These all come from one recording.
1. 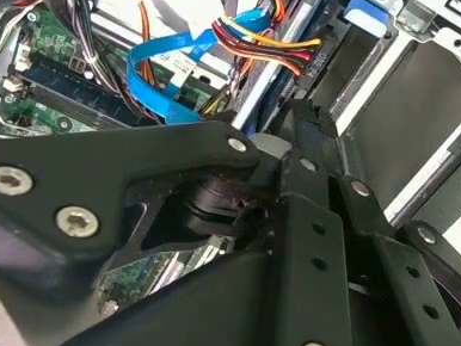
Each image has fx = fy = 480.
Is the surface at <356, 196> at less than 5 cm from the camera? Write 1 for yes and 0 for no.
0
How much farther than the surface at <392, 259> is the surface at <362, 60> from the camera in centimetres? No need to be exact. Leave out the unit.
10
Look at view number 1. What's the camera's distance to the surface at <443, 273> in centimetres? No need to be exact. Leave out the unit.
11
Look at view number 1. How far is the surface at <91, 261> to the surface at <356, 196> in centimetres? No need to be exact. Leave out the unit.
8
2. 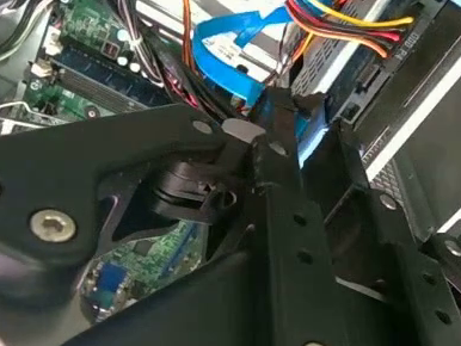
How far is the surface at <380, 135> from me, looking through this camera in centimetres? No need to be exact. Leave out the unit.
20
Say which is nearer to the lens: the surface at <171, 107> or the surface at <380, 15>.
surface at <171, 107>
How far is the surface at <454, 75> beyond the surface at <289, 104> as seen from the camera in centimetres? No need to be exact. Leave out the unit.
3
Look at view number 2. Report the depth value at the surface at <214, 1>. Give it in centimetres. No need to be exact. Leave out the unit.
32
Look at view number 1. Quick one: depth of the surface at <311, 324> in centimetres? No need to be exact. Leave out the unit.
7
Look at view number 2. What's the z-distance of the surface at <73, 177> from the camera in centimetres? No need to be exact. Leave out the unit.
8
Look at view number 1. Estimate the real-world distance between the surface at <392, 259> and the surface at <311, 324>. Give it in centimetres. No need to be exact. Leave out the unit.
3
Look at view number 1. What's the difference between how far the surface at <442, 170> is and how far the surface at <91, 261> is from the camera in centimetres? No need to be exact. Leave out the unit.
13
